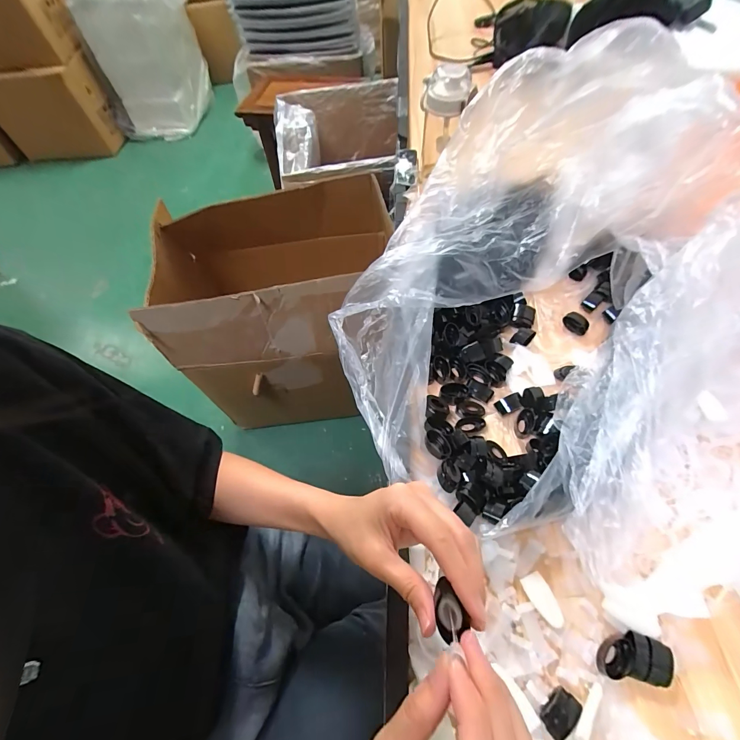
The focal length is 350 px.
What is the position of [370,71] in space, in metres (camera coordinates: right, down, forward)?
(0.004, -1.452, 1.678)

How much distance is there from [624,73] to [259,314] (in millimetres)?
626

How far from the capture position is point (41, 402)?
0.210 meters

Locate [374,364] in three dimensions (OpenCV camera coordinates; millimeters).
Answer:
(6, -8, 487)

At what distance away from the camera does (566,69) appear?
0.447m

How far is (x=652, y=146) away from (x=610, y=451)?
0.338 metres

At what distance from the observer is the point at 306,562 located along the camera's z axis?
429 millimetres

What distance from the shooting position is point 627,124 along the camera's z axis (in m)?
0.389

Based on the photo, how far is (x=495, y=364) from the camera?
0.446m

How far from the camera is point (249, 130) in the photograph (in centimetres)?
204.3

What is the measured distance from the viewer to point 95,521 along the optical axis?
22.8 cm

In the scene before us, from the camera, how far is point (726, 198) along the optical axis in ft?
1.113

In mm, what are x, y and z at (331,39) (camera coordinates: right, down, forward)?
(-217, -1850, 1935)

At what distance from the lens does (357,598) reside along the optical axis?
41.7cm

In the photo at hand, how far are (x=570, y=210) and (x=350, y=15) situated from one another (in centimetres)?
223.9

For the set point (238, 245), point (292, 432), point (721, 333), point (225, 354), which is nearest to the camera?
point (721, 333)

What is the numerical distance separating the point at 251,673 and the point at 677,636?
39.9cm

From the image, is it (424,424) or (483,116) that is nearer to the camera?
(424,424)

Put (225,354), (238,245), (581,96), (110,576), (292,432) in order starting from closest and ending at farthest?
(110,576) < (581,96) < (225,354) < (238,245) < (292,432)

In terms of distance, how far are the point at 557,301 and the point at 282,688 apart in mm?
575

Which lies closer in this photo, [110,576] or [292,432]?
[110,576]

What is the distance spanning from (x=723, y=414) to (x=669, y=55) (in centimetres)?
41.0

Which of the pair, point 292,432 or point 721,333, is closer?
point 721,333
